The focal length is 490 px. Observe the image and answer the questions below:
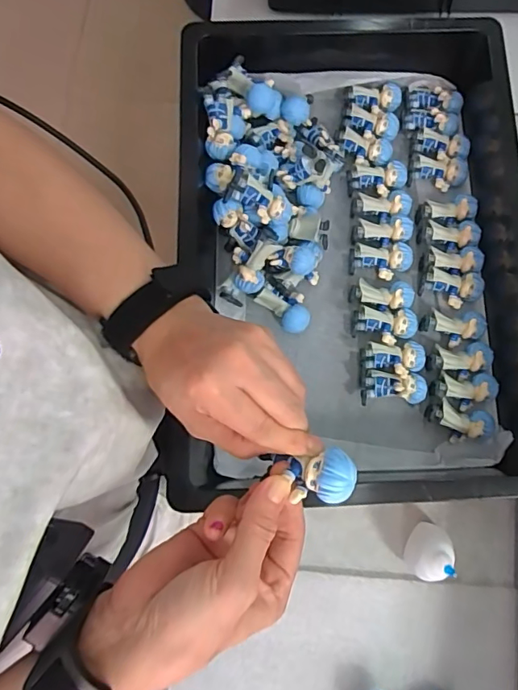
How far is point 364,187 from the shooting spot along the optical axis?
0.500 m

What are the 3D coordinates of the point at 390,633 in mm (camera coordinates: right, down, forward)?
(119, 253, 435)

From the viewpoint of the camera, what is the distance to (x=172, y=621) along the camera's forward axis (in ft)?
0.775

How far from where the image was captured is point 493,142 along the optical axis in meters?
0.483

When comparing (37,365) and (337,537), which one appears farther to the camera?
(337,537)

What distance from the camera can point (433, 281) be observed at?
46.7cm

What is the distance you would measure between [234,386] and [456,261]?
30.9cm

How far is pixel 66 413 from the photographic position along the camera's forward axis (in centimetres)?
27.1

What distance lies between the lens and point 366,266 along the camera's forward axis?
49.2 cm

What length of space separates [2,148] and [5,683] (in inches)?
11.31

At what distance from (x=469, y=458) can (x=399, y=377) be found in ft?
0.328

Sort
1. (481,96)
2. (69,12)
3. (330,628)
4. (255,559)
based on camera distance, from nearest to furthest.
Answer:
(255,559) < (330,628) < (481,96) < (69,12)

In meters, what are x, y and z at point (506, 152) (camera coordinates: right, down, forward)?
(0.258, -0.200, 0.472)

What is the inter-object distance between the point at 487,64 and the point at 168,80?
168.1 cm

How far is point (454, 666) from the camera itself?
1.379 feet

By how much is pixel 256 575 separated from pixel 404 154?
0.452m

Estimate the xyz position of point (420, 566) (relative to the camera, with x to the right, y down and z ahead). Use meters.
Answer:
(0.134, 0.180, 0.396)

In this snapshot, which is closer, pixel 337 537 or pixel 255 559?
pixel 255 559

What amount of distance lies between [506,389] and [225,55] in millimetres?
432

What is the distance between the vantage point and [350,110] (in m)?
0.515

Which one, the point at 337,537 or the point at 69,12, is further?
the point at 69,12

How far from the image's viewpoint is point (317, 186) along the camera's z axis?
500 mm

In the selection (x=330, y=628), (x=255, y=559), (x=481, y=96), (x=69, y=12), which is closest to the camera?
(x=255, y=559)
